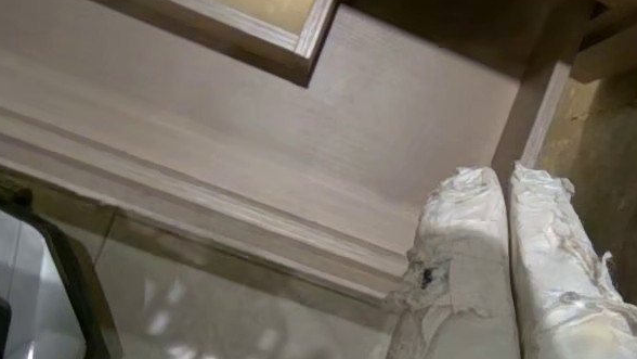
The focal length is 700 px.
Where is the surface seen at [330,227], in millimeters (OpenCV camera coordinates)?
(18, 57, 837)

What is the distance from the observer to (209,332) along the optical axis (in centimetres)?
109.0

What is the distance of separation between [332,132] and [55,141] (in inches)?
11.52

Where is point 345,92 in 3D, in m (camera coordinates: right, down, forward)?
(0.036, -0.103, 0.848)

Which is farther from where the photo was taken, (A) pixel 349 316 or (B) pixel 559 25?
(A) pixel 349 316

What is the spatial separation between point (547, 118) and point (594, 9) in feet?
0.477

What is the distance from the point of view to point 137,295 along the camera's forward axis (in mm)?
1087

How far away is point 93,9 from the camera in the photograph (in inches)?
32.92

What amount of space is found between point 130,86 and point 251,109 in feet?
0.439

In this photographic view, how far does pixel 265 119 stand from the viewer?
844 millimetres

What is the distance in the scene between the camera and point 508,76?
84.9 centimetres

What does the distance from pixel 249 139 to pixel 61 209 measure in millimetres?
385

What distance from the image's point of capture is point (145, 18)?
829 mm

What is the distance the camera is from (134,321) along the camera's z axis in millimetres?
1088

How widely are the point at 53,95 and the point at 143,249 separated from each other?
322 mm

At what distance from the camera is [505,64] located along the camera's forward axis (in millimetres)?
850

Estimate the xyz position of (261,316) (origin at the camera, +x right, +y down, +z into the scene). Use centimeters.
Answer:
(-8.3, 21.0, 109.2)

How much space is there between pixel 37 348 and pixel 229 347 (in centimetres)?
30.5

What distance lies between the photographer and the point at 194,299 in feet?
3.573
